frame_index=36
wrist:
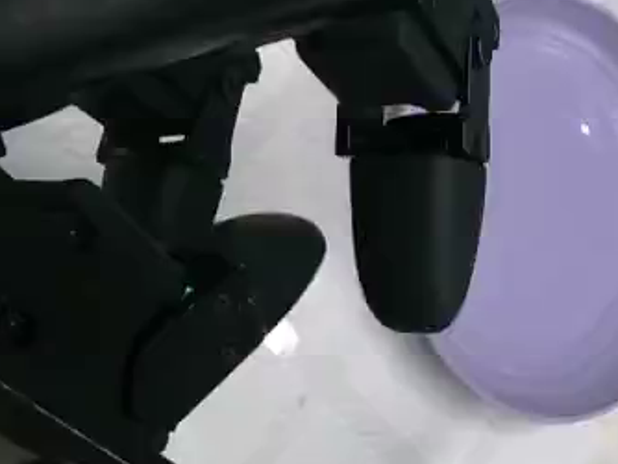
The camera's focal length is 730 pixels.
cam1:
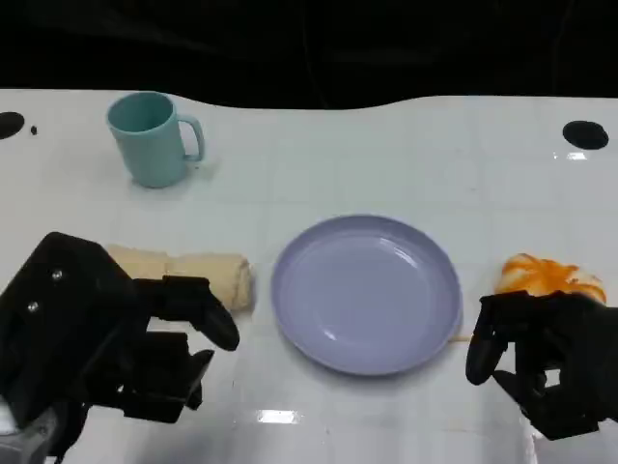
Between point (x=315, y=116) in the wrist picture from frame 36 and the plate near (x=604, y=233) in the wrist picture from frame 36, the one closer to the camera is point (x=315, y=116) in the wrist picture from frame 36.
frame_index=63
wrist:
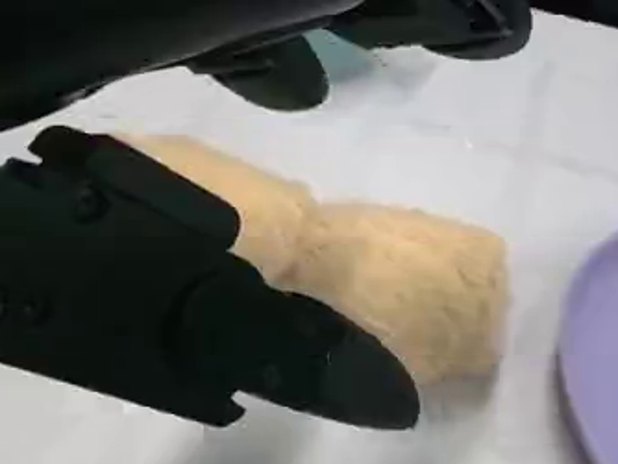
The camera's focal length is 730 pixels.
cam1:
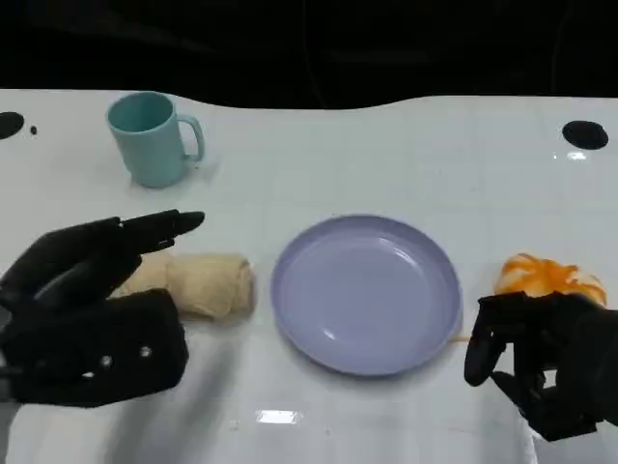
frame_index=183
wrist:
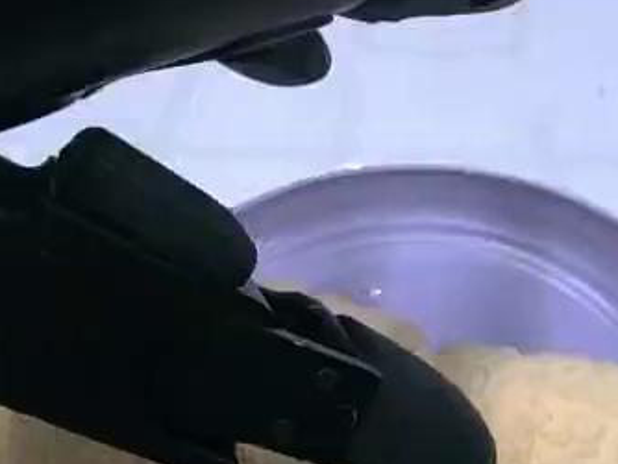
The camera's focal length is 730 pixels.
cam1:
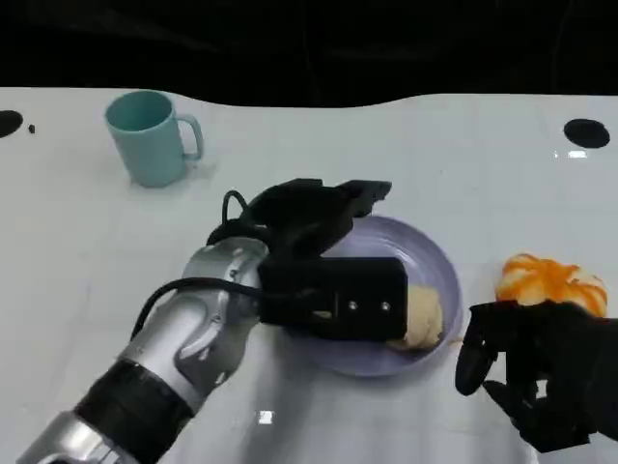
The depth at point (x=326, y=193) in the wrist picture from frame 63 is 36.4 centimetres.
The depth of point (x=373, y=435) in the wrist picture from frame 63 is 27.3 centimetres.
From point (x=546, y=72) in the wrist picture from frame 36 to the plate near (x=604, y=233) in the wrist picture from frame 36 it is 8.6 centimetres.
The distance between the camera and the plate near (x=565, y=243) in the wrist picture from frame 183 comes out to 25.5 centimetres.
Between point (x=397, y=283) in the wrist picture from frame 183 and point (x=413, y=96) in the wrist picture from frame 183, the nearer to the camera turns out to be point (x=397, y=283) in the wrist picture from frame 183.
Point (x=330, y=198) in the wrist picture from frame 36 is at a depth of 29.6 centimetres.
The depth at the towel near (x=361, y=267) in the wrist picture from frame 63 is 28.1 centimetres.
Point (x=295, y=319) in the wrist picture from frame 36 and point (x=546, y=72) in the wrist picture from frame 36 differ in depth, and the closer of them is point (x=295, y=319) in the wrist picture from frame 36.
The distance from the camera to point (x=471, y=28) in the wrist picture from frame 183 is 40.8 centimetres.
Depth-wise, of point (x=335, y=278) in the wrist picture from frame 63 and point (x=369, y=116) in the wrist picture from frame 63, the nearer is point (x=335, y=278) in the wrist picture from frame 63.
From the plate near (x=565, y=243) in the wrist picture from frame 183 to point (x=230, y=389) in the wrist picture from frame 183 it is 18.8 centimetres.
